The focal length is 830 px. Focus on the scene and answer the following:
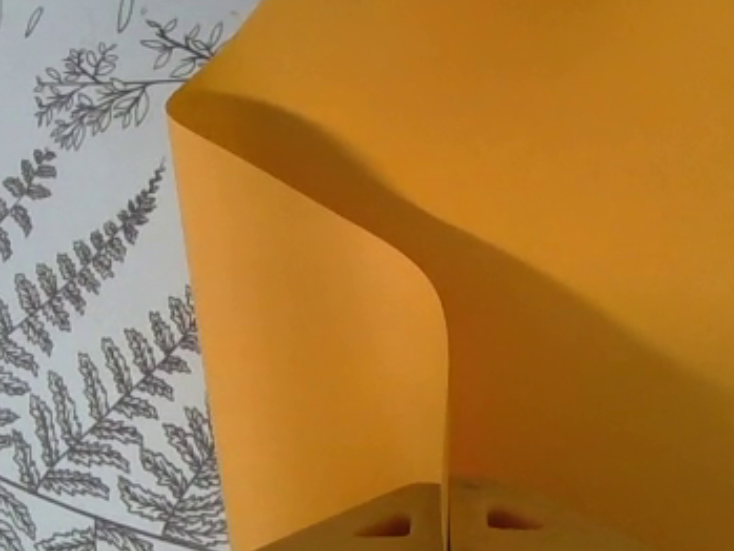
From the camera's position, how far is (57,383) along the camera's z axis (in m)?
0.13

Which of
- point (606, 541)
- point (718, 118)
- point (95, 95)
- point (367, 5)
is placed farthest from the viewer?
point (95, 95)

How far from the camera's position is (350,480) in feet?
0.36

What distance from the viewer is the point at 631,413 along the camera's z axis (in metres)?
0.10

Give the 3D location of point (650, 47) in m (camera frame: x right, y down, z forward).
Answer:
(0.036, -0.029, 0.101)

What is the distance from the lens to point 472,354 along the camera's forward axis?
107 millimetres

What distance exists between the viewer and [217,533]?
0.12m

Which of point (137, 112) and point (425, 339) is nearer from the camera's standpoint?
point (425, 339)

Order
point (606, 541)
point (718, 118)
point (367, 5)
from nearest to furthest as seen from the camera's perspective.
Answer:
point (606, 541)
point (718, 118)
point (367, 5)

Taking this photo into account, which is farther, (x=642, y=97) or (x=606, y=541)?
(x=642, y=97)

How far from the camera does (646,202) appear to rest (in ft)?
0.33

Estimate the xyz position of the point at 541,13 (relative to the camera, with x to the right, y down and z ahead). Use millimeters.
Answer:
(23, -35, 107)

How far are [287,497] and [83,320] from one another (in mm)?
44

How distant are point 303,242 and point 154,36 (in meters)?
0.05

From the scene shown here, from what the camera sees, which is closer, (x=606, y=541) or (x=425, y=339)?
(x=606, y=541)

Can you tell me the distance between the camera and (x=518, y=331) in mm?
104

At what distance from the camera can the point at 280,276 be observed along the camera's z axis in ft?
0.38

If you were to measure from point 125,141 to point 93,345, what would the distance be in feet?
0.11

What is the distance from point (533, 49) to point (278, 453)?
6.3 cm

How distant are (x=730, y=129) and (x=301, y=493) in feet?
0.23

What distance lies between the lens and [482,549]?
2.98 inches

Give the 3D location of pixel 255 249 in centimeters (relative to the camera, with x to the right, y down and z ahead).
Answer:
(-1.5, -0.4, 11.8)

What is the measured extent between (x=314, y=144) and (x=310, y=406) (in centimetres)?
3.7
